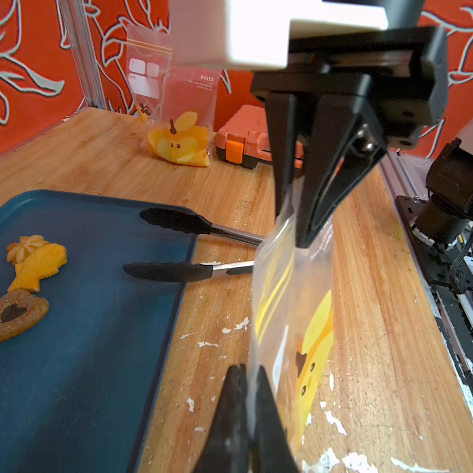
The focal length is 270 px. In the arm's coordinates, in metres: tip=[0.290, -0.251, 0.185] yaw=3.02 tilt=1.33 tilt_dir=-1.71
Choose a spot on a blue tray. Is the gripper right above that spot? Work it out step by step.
Blue tray: pixel (73, 368)
Where the gripper would land: (251, 378)
Offset right in the picture ≈ -0.150 m
Offset up in the picture ≈ 0.065 m
Picture right, in the arm's axes = (cos(yaw), sin(yaw)) = (cos(3.02), sin(3.02)) = (-0.993, 0.121)
Picture up, in the arm's axes = (-sin(yaw), cos(yaw)) = (-0.121, -0.993)
Move = offset right · picture right + offset up · picture up = -0.150 · (-0.993, 0.121) + 0.065 · (-0.121, -0.993) = (0.141, -0.083) m
New position = tip + move = (0.290, -0.251) + (0.141, -0.083) = (0.431, -0.334) m
Distance to move = √(0.141² + (-0.083)²) = 0.164 m
Lined up (within 0.02 m)? 0.164 ≥ 0.02, so no
